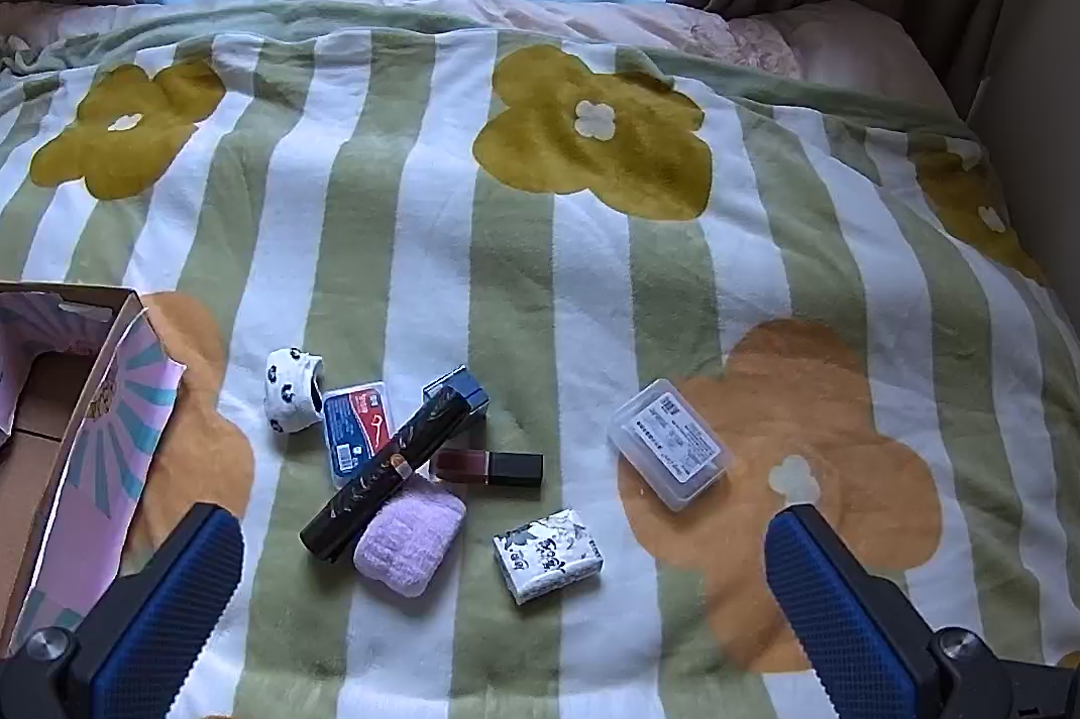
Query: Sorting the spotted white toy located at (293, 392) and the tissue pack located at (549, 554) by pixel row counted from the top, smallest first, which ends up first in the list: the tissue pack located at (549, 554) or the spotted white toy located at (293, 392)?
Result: The spotted white toy.
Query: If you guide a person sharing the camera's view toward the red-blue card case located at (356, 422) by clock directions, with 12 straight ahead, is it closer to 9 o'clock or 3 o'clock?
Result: 9 o'clock.
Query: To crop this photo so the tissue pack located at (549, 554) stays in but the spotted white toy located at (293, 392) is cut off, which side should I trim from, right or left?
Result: Left.
